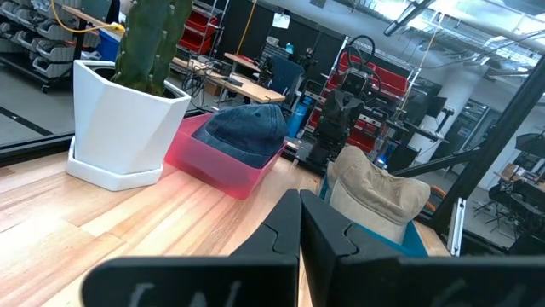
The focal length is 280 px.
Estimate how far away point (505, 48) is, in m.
4.22
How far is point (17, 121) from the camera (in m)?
2.02
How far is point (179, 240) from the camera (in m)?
0.34
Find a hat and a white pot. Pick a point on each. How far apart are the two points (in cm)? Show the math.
Hat: pixel (244, 130), depth ≈ 52.4 cm
White pot: pixel (128, 119), depth ≈ 34.2 cm
Difference in the image plane ≈ 12.6 cm
Depth difference = 52.4 - 34.2 = 18.2 cm
Distance = √(difference in the image plane² + depth difference²) = √(12.6² + 18.2²) = 22.1 cm
